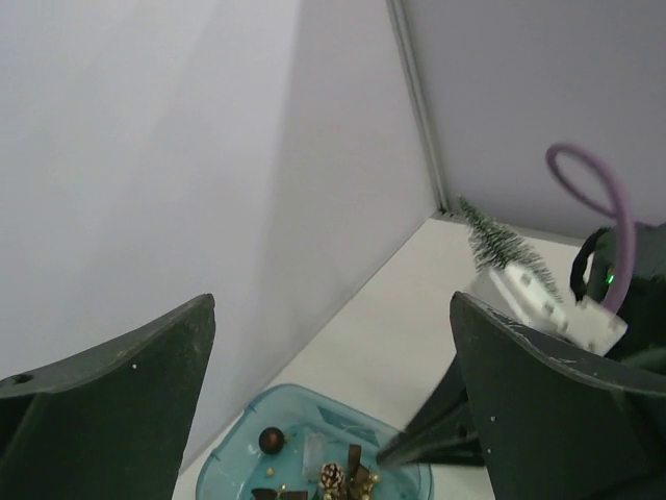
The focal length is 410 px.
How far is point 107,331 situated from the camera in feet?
2.153

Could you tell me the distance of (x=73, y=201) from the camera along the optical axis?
58.1cm

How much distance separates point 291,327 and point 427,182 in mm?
555

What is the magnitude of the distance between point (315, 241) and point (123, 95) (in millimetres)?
464

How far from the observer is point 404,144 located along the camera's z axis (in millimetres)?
1041

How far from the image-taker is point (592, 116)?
0.784 meters

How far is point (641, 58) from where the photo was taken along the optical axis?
2.231ft

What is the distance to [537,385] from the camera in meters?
0.085

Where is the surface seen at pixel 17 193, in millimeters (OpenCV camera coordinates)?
(-426, -80, 536)

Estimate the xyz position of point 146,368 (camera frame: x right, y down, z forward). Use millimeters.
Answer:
(-45, 27, 95)

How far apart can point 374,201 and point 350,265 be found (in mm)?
168

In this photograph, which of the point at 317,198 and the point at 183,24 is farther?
the point at 317,198

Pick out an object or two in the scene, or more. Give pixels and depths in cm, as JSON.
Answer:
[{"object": "pinecone", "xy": [331, 478], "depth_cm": 64.9}, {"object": "tree", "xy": [505, 245], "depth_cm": 47.3}]

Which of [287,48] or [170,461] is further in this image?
[287,48]

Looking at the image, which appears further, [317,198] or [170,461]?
[317,198]

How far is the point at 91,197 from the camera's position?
0.595 meters

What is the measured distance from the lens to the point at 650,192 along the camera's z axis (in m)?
0.797

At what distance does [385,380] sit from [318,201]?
0.399 metres
